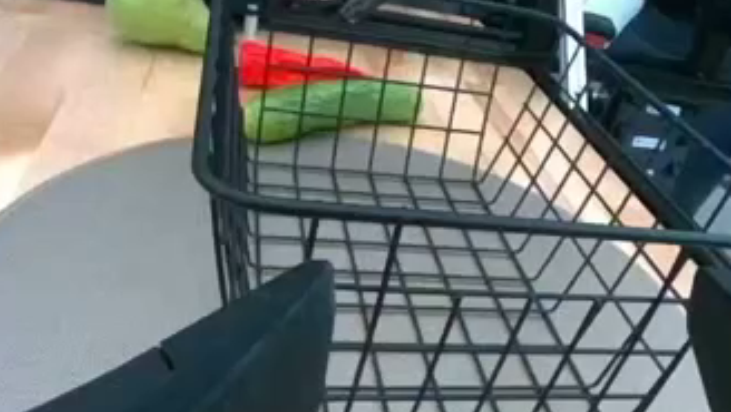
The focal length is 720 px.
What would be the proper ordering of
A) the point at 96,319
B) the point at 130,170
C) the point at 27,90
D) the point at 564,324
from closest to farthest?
the point at 96,319
the point at 564,324
the point at 130,170
the point at 27,90

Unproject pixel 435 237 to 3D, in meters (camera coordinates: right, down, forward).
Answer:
(0.046, 0.020, 0.457)

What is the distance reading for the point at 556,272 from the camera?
1.464ft

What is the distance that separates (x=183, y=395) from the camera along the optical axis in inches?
2.67

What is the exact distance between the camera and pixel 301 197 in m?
0.470

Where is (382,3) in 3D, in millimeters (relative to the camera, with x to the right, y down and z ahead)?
(19, -214, 756)

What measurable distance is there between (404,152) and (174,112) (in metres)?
0.171

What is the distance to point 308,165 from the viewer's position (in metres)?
0.508

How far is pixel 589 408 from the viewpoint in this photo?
32.5cm

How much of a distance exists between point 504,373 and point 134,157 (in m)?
0.269

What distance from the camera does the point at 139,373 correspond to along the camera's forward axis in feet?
0.238

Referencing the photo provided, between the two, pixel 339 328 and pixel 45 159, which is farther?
pixel 45 159

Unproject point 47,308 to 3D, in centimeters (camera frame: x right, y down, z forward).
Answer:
(-14.1, 4.6, 34.4)

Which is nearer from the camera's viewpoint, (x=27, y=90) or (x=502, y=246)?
(x=502, y=246)

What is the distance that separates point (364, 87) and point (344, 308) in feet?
0.772

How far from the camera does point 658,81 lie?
828mm

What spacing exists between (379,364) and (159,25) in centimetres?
39.1

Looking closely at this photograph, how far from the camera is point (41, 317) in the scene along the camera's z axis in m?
0.339

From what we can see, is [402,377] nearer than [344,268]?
Yes

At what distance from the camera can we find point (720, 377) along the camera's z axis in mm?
91

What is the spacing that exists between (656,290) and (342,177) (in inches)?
8.74

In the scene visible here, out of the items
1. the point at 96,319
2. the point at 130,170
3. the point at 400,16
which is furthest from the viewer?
the point at 400,16

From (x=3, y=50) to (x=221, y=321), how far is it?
573mm
